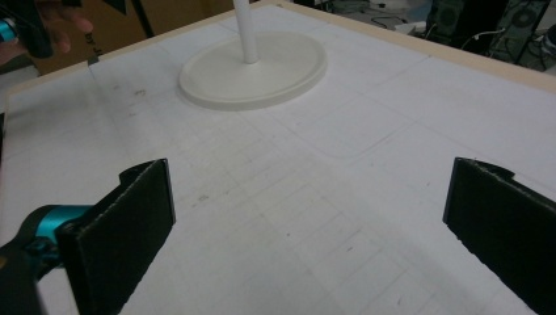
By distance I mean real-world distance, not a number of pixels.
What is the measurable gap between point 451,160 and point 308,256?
148mm

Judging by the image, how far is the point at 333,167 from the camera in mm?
250

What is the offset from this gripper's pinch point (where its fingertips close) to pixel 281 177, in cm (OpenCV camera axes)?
(-0.6, 1.2, 13.8)

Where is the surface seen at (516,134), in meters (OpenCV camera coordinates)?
(0.211, -0.020, 0.250)

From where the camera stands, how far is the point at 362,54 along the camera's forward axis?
0.397m

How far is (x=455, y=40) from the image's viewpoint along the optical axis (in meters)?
1.403

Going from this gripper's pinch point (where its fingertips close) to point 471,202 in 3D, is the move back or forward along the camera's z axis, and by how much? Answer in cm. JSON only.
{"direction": "back", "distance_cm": 3.1}

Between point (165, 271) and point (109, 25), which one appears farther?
point (109, 25)

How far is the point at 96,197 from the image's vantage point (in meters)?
0.262

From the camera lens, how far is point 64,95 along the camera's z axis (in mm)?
424

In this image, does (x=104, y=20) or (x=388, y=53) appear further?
(x=104, y=20)

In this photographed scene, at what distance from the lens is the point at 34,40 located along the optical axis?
0.241 metres

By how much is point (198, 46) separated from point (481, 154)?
443 millimetres

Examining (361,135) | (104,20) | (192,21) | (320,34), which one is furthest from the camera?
(192,21)

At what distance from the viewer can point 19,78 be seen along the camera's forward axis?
6.340 feet

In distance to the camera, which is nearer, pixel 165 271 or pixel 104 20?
pixel 165 271

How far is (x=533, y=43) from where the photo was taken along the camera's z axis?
49.48 inches

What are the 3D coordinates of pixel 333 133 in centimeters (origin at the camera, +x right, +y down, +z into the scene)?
(5.5, -2.4, 28.3)

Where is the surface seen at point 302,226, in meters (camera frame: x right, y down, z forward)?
(0.018, 0.051, 0.212)

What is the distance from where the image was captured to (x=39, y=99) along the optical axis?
1.396 ft

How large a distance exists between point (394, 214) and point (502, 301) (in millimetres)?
76

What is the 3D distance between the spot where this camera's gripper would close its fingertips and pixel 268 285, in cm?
10.6

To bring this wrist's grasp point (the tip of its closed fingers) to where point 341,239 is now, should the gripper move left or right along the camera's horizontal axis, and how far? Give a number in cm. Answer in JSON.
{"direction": "right", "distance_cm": 3.6}

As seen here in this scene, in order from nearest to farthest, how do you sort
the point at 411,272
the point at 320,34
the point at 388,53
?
the point at 411,272 < the point at 388,53 < the point at 320,34

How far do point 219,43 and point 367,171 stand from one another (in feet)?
1.121

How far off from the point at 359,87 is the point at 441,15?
4.748 feet

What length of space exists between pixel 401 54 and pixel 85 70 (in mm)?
503
